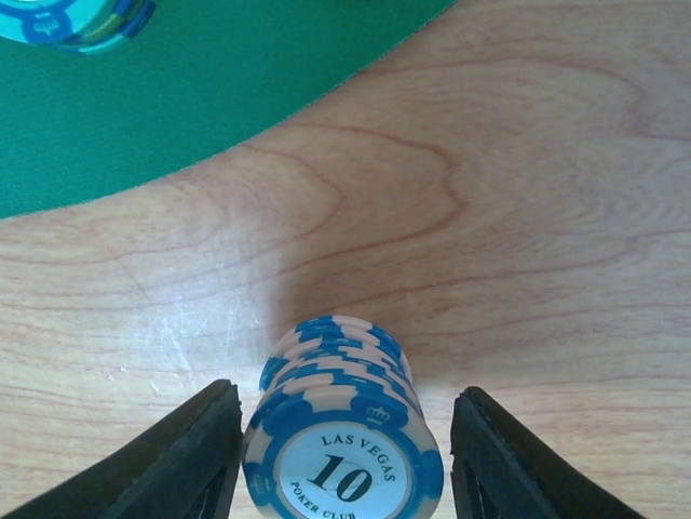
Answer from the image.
the mat at 162,97 depth: 0.10 meters.
the table at 540,162 range from camera: 0.10 meters.
the spot at 469,494 vs the spot at 241,329 nearer: The spot at 469,494.
lens-to-spot at 471,310 distance: 0.11 meters.
estimated depth of the spot at 514,138: 0.09 meters.
